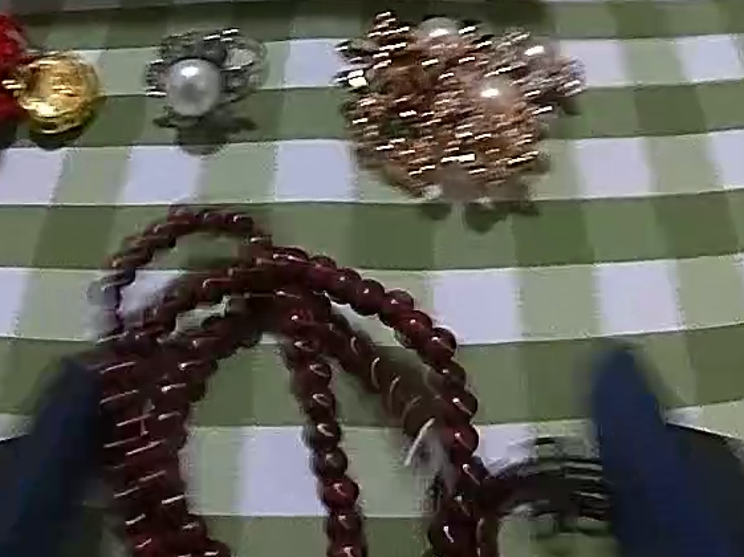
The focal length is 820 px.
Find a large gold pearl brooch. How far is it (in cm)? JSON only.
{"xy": [458, 106], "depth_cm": 14.8}
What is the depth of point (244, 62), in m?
0.172
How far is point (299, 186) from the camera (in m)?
0.152
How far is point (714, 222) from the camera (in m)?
0.144
